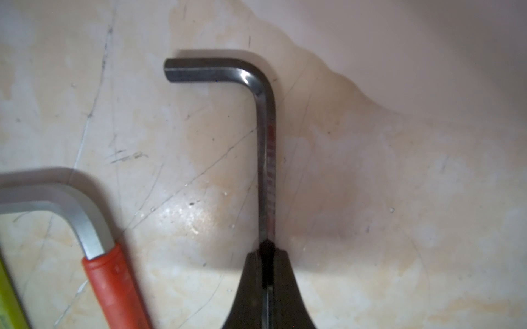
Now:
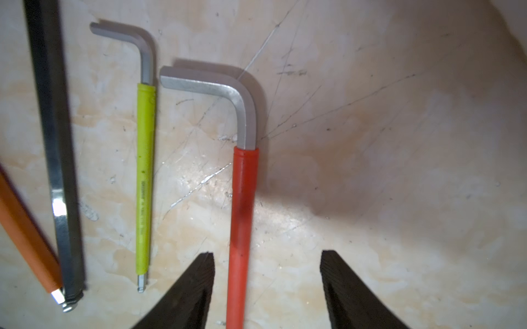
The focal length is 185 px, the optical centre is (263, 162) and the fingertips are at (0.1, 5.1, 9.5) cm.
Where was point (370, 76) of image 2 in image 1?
[211, 140]
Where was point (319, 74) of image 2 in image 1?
[156, 152]
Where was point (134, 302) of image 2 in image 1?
out of view
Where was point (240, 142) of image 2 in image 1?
[91, 250]
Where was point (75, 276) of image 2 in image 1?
out of view
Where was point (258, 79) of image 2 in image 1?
[93, 173]
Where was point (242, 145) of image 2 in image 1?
[96, 252]
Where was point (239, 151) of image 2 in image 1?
[88, 263]
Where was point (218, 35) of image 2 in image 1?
[29, 140]
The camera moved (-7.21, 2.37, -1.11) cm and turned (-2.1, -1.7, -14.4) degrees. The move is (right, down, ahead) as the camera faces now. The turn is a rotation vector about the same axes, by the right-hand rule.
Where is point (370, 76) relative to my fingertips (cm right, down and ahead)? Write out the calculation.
Same point in image 1: (211, 140)
Lens distortion: small
Without the rotation = (211, 140) rotated by (2.1, 1.7, 14.4) degrees = (224, 122)
Disparity in x = 224 − 370 = -146 px
Pixels from centre = 224 − 263 = -39 px
Depth = (focal length × move right − pixels from centre × move ahead) / disparity = (185 × (-7.21) − (-39) × (-1.11)) / (-146) = (-1333.85 − 43.29) / (-146) = -1377.14 / (-146) = 9.4 cm
Right of the camera ≈ 5.4 cm
Down from the camera ≈ -4.1 cm
From the fingertips = (right, down, depth) − fingertips = (5.4, -4.1, 9.4) − (0.1, 5.1, 9.5) = (5.3, -9.2, -0.1) cm
If I closed now, would that point be between the fingertips? no
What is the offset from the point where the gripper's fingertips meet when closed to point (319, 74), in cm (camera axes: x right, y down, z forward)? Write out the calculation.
Same point in image 1: (156, 152)
Lens distortion: small
Without the rotation = (156, 152) rotated by (2.1, 1.7, 14.4) degrees = (169, 120)
Disparity in x = 169 − 319 = -150 px
Pixels from centre = 169 − 263 = -94 px
Depth = (focal length × move right − pixels from centre × move ahead) / disparity = (185 × (-7.21) − (-94) × (-1.11)) / (-150) = (-1333.85 − 104.34) / (-150) = -1438.19 / (-150) = 9.6 cm
Right of the camera ≈ 2.9 cm
Down from the camera ≈ -4.2 cm
From the fingertips = (right, down, depth) − fingertips = (2.9, -4.2, 9.6) − (0.1, 5.1, 9.5) = (2.8, -9.3, 0.1) cm
If I closed now, would that point be between the fingertips? no
